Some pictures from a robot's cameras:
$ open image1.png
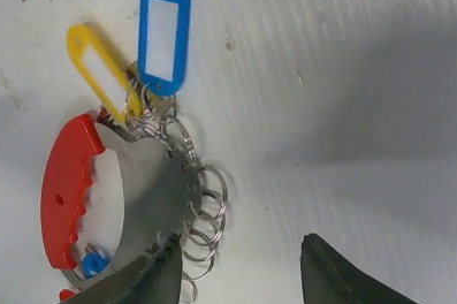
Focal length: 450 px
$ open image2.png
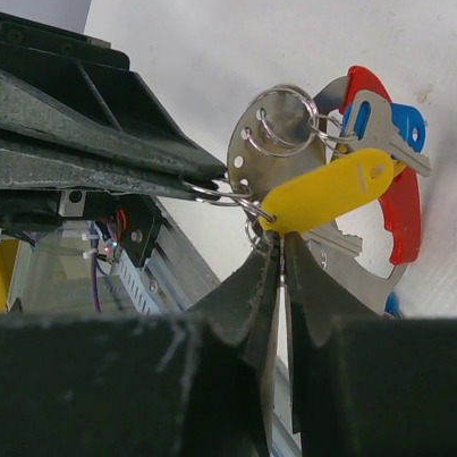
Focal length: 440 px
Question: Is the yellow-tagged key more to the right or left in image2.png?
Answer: Right

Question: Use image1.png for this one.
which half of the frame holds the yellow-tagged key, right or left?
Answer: Left

